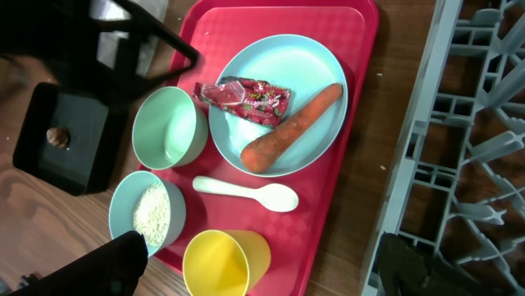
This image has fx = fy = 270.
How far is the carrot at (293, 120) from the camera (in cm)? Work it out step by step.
Actual size ~ 13.4 cm
Endpoints: (247, 167), (328, 86)
Size in pixels = sqrt((328 - 247)**2 + (167 - 86)**2) = 115 px
Depth = focal length * actual size / size in pixels = 270 * 13.4 / 115 = 31.5 cm
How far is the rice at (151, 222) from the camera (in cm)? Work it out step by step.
Actual size ~ 8.7 cm
Endpoints: (151, 186), (151, 246)
Size in pixels = 246 - 186 = 60 px
Depth = focal length * actual size / size in pixels = 270 * 8.7 / 60 = 39.1 cm
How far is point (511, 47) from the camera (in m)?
0.238
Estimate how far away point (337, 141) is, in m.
0.303
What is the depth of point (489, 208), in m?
0.176
